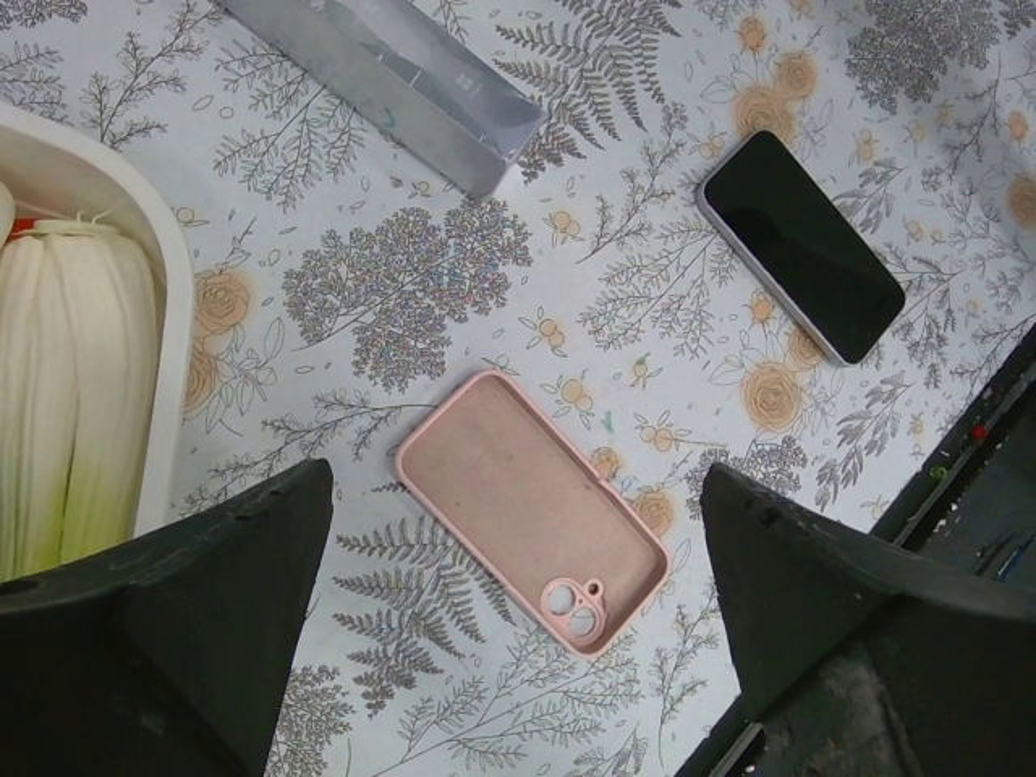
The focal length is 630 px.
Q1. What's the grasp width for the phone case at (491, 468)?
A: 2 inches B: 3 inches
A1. B

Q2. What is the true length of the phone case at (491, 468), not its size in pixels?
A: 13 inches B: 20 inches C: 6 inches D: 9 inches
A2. C

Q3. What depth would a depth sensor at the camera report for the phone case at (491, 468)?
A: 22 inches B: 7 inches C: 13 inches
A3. C

